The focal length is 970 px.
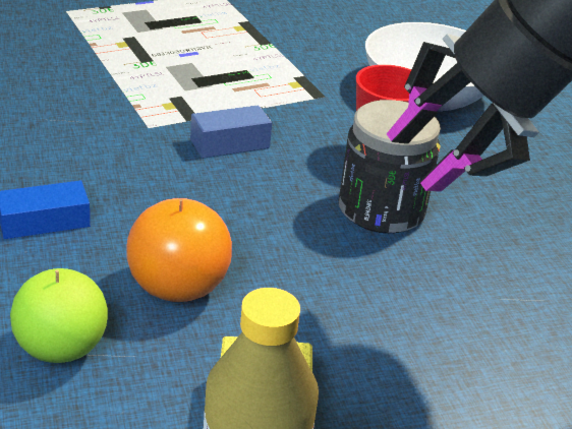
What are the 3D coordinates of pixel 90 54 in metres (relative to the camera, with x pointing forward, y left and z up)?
(1.116, 0.228, 0.186)

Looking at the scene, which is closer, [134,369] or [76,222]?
[134,369]

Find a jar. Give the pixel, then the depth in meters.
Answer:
(386, 170), 0.840 meters

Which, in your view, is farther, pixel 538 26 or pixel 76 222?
pixel 76 222

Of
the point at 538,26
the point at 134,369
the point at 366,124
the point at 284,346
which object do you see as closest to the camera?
the point at 284,346

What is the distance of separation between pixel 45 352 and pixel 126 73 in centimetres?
47.4

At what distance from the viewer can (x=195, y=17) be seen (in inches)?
48.04

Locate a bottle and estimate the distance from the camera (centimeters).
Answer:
[261,399], 50.6 centimeters

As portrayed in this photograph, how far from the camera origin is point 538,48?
0.644 meters

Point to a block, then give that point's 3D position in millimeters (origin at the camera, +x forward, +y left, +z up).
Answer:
[43, 209], at (826, 208, 4)

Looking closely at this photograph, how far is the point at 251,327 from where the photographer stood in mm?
492

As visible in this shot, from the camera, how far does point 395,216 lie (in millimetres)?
868

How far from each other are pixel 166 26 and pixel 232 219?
1.317ft

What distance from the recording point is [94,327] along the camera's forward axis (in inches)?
27.41

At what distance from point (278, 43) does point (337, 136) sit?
0.220m

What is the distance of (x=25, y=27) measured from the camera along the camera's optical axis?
1157 millimetres

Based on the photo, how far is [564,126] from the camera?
1.076 m

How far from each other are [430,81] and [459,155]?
2.90 inches

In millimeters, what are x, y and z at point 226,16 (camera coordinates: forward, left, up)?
(1230, 76, 253)

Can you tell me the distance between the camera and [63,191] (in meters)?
0.849
